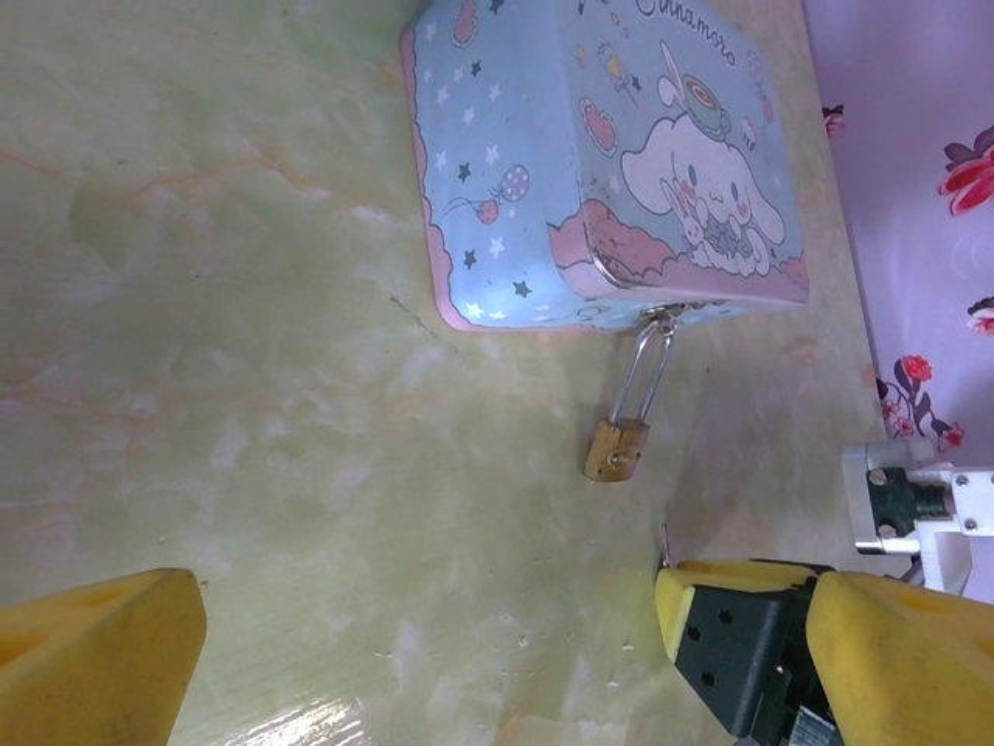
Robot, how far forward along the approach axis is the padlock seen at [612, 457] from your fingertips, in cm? Estimated 14.1cm.
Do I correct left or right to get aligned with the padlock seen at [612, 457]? Easy: right.
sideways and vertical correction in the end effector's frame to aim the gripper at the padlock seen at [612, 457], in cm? Shift 4.5cm right and 8.6cm down.
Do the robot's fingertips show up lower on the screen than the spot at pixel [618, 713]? No.
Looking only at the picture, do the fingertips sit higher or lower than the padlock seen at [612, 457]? In the picture, the fingertips appear lower than the padlock seen at [612, 457].
